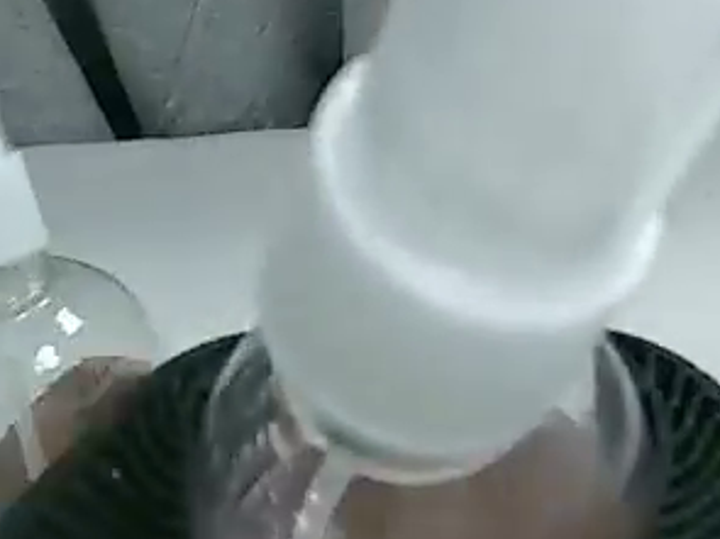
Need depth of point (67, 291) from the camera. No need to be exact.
about 9 in

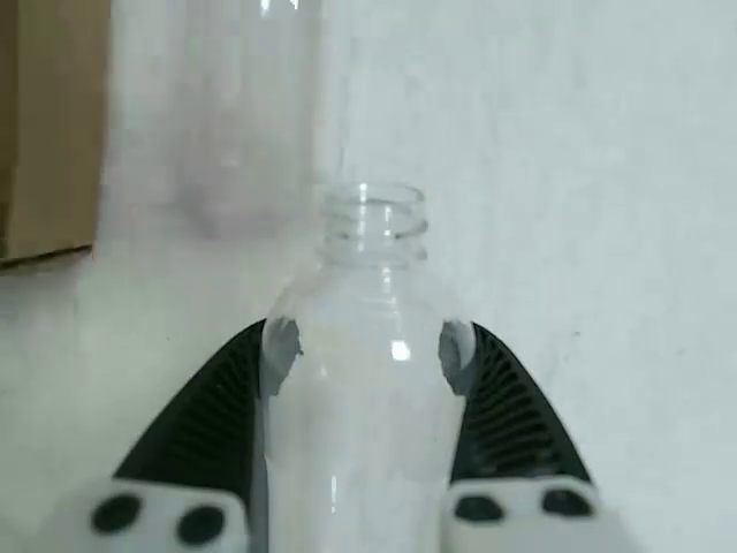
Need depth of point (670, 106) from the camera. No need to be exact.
about 7 in

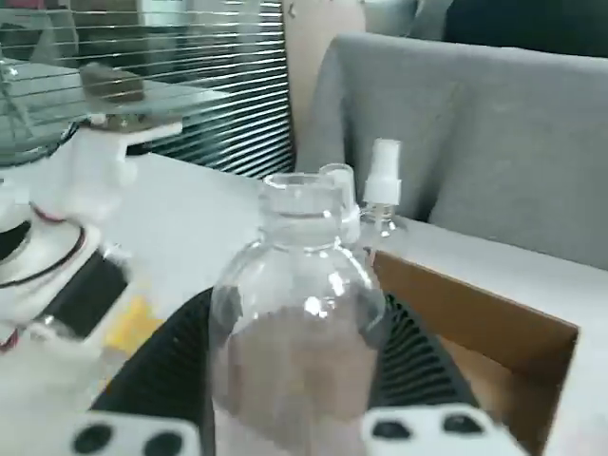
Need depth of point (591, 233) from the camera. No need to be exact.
about 18 in

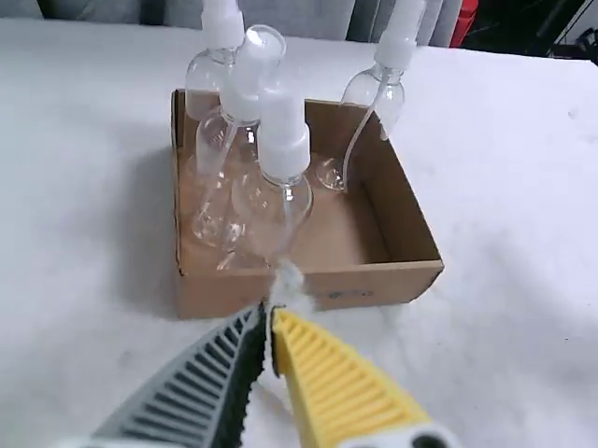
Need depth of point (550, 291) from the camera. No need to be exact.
about 15 in

